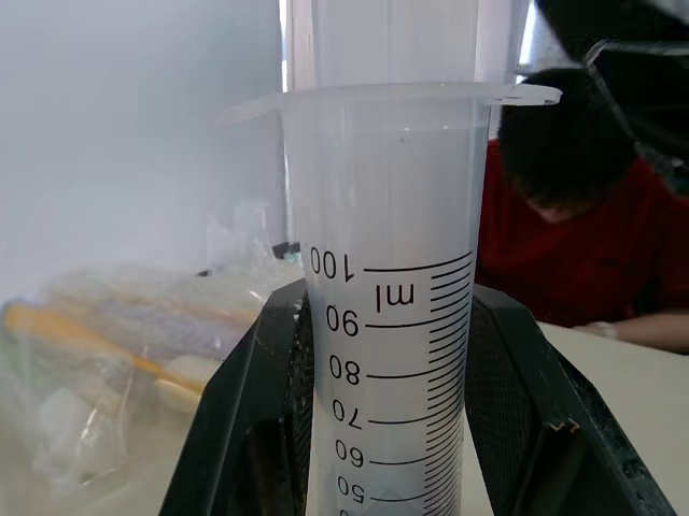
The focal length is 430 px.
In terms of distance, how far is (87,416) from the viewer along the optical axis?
0.927ft

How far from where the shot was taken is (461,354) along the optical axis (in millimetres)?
80

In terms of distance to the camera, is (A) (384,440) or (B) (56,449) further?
(B) (56,449)

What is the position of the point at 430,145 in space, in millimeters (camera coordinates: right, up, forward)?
(13, 18, 66)

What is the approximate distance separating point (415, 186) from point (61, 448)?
1.014ft

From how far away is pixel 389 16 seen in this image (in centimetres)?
6.4

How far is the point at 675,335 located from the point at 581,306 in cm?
16.5

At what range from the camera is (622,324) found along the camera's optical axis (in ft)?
2.673

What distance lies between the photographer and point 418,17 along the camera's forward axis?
6.4 centimetres

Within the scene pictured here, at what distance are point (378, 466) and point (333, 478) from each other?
12 mm

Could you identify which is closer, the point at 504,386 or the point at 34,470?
the point at 504,386

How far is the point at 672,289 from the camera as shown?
79.9 cm

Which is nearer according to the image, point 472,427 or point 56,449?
point 472,427

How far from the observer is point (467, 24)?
0.064 meters

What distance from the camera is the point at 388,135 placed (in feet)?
0.217

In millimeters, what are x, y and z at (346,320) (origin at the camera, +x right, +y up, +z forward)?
(0, -11, 75)

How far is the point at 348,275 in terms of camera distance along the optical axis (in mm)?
73

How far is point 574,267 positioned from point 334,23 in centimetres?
88.2

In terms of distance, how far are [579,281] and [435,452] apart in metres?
0.869

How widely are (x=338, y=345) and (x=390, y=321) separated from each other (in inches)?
0.47

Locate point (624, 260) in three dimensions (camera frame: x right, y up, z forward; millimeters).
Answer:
(536, -1, 803)
